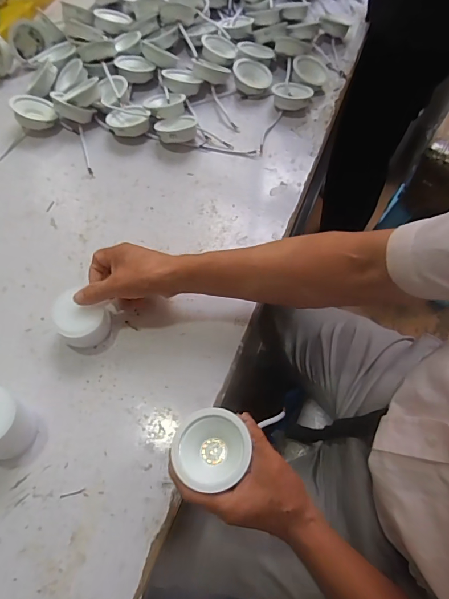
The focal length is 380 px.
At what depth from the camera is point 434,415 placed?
306 mm

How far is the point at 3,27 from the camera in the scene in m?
0.768

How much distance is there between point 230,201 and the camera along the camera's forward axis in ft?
1.929

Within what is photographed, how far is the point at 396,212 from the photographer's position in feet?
3.922

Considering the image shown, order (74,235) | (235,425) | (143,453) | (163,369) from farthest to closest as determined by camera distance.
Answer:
(74,235), (163,369), (143,453), (235,425)

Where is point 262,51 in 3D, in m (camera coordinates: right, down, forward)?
(0.072, -0.466, 0.731)

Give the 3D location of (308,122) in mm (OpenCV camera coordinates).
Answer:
(148, -309, 676)

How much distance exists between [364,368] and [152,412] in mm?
325

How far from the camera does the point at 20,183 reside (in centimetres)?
60.2

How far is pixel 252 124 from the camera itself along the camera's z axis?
67.3cm

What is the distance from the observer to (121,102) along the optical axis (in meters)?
0.643

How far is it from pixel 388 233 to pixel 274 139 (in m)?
0.341

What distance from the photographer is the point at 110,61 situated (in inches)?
27.38

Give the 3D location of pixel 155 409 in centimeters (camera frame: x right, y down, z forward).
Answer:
(-8.1, 12.8, 44.0)

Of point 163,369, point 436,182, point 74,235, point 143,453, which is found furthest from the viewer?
point 436,182

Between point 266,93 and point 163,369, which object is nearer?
point 163,369

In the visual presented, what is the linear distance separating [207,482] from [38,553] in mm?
198

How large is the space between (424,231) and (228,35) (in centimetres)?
62.9

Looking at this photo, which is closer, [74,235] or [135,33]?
[74,235]

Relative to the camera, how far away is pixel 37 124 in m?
0.631

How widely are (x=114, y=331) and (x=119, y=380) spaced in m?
0.065

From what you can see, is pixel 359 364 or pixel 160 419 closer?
pixel 160 419

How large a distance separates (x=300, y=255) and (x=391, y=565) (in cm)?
35.0
